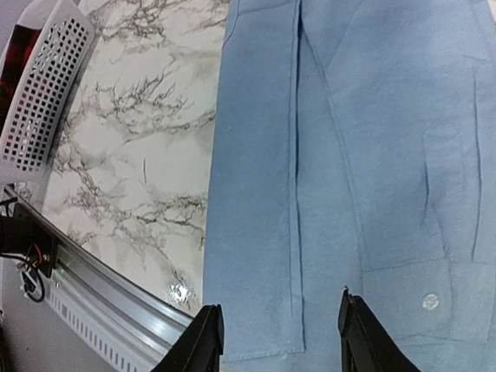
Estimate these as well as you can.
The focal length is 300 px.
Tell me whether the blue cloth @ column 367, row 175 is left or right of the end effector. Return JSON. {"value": "right"}
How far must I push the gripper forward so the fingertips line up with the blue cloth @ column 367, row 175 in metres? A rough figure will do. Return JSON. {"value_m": 0.13}
